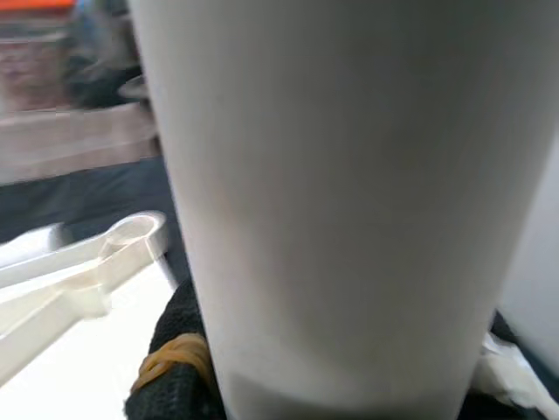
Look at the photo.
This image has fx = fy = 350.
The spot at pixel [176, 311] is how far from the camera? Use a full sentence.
The spot at pixel [176, 311] is at a depth of 7.1 centimeters.

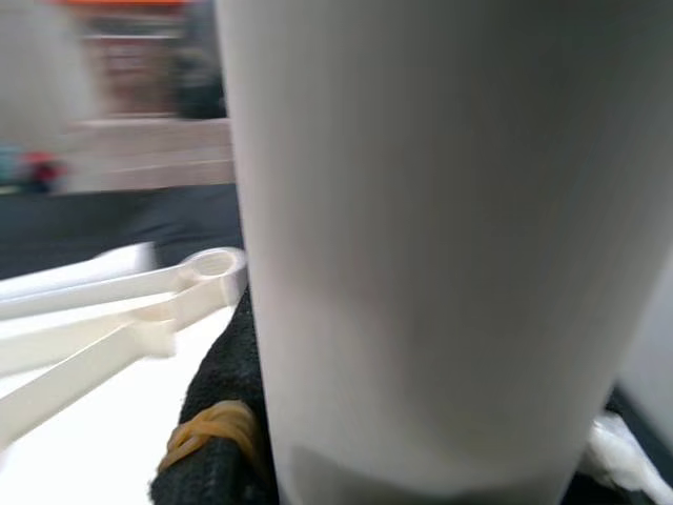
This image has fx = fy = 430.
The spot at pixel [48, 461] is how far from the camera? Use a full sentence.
The spot at pixel [48, 461] is at a depth of 23.2 centimeters.

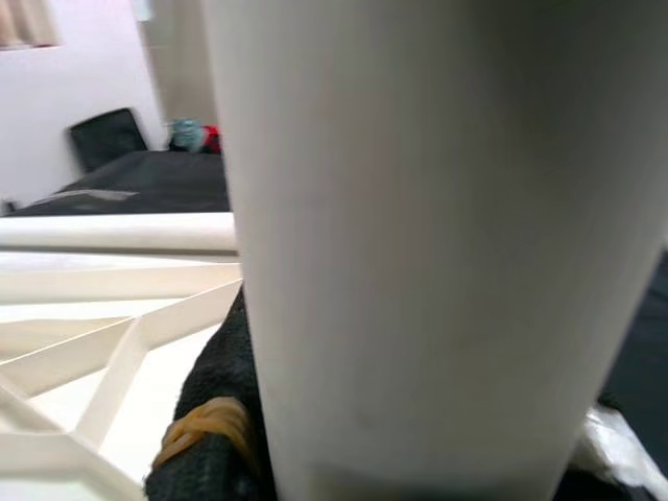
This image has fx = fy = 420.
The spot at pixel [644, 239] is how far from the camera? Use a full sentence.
The spot at pixel [644, 239] is at a depth of 5.3 centimeters.

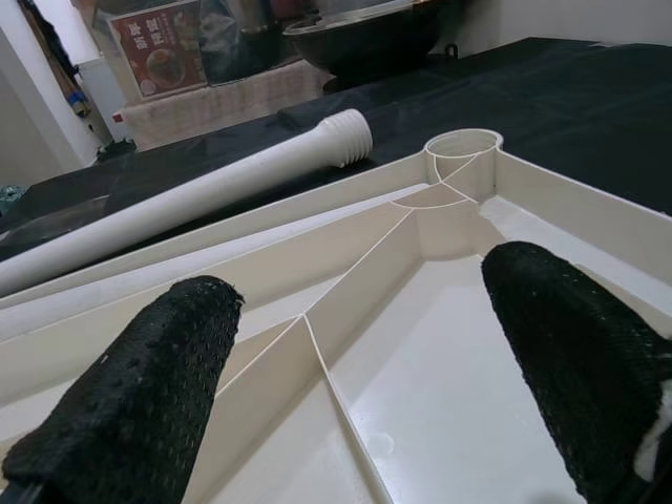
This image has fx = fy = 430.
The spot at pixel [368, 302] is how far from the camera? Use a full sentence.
The spot at pixel [368, 302] is at a depth of 21.4 centimeters.

